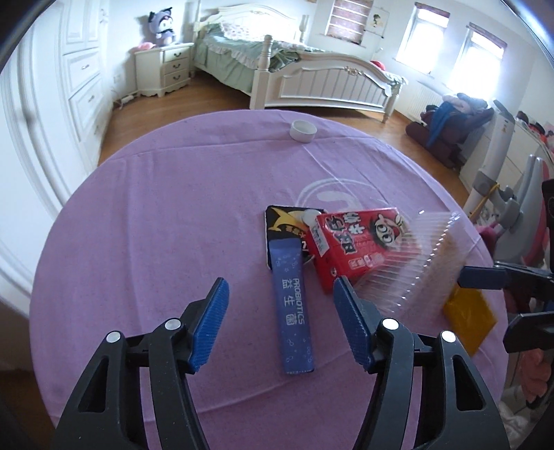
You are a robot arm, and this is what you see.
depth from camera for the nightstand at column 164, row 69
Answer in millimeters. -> 1561 millimeters
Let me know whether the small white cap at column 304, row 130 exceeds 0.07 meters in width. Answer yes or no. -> no
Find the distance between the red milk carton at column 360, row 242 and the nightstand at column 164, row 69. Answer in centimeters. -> 258.0 centimeters
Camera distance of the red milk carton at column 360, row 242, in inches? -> 5.7 inches
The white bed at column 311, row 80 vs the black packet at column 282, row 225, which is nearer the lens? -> the black packet
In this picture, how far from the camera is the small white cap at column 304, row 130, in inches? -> 10.7 inches
